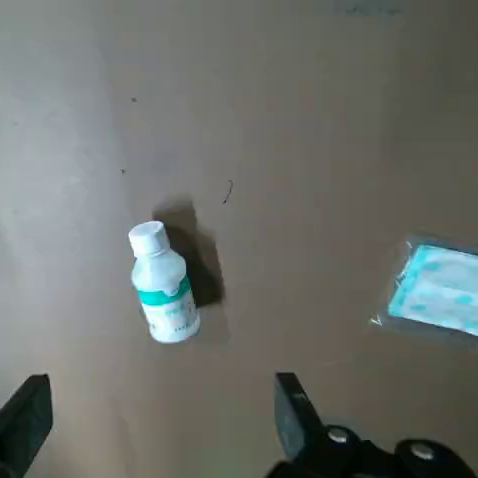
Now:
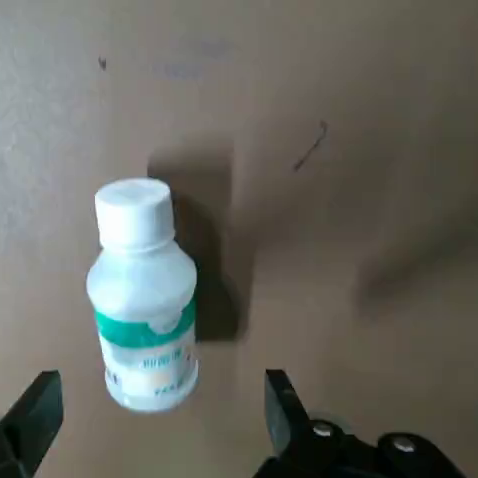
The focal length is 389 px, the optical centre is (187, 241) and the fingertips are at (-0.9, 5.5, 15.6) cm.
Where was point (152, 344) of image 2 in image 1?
[167, 302]
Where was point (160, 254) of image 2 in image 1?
[163, 256]
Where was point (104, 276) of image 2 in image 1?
[139, 271]
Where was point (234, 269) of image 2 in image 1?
[208, 260]
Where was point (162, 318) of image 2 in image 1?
[169, 287]
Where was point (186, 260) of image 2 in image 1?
[178, 257]
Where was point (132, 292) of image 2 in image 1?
[152, 276]
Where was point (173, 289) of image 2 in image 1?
[172, 272]
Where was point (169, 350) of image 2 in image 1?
[177, 305]
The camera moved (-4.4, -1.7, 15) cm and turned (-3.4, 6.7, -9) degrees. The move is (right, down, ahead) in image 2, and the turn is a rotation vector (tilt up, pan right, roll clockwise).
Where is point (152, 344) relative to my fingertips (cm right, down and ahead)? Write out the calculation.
Same point in image 1: (167, 302)
Lens distortion: small
Without the rotation = (167, 302) rotated by (3.4, -6.7, 9) degrees = (114, 272)
Disparity in y = 272 - 344 = -72 px
Pixels from centre = 272 - 241 = 31 px
Depth = (focal length × move down - pixels from centre × move ahead) / disparity = (389 × (-1.7) - 31 × 15) / (-72) = (-661.3 - 465) / (-72) = -1126.3 / (-72) = 15.6 cm
Right of the camera = (x - centre x) × depth / focal length = (152 - 187) × 15.6 / 389 = -1.4 cm
Down from the camera = (y - centre y) × depth / focal length = (344 - 241) × 15.6 / 389 = 4.1 cm
Offset = (right, down, depth) - fingertips = (-1.4, 4.1, 15.6) - (-0.9, 5.5, 15.6) = (-0.5, -1.4, 0.0) cm
Would the fingertips close on that exact spot? maybe
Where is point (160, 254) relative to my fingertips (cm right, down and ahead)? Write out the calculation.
Same point in image 1: (163, 256)
Lens distortion: small
Without the rotation = (163, 256) rotated by (3.4, -6.7, 9) degrees = (117, 225)
Disparity in x = 117 - 160 = -43 px
Pixels from centre = 117 - 187 = -70 px
Depth = (focal length × move right - pixels from centre × move ahead) / disparity = (389 × (-4.4) - (-70) × 15) / (-43) = (-1711.6 - (-1050)) / (-43) = -661.6 / (-43) = 15.4 cm
Right of the camera = (x - centre x) × depth / focal length = (160 - 187) × 15.4 / 389 = -1.1 cm
Down from the camera = (y - centre y) × depth / focal length = (254 - 241) × 15.4 / 389 = 0.5 cm
Offset = (right, down, depth) - fingertips = (-1.1, 0.5, 15.4) - (-0.9, 5.5, 15.6) = (-0.2, -5.0, -0.2) cm
Would the fingertips close on that exact spot? no
